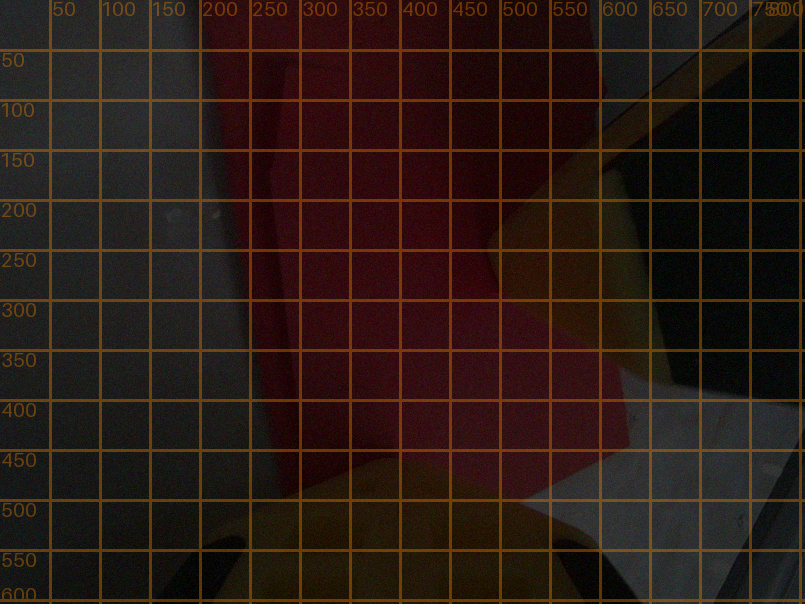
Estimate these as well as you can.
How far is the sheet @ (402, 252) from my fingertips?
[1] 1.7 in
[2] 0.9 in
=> [1] 1.7 in
